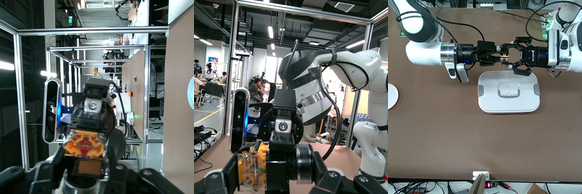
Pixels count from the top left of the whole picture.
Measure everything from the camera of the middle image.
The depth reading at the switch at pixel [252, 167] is 13.2 centimetres.
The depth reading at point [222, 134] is 141.6 centimetres.
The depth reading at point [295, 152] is 14.2 centimetres.
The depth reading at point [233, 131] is 24.4 centimetres.
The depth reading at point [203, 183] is 10.3 centimetres.
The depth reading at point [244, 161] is 13.2 centimetres.
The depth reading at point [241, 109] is 24.6 centimetres.
